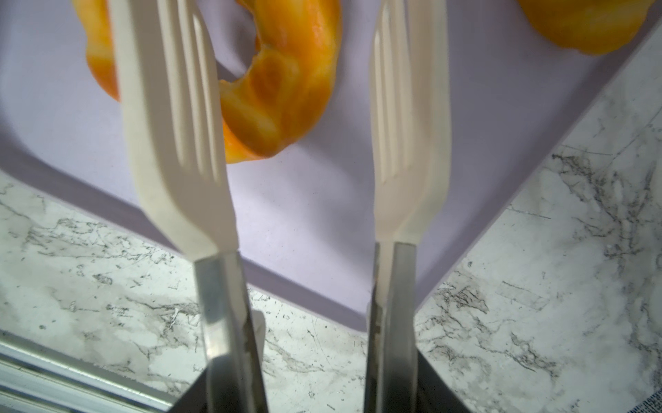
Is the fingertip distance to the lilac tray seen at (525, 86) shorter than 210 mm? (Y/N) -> Y
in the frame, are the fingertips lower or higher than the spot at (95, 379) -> higher
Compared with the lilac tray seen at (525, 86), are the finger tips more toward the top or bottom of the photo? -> bottom
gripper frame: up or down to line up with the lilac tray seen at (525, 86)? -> up
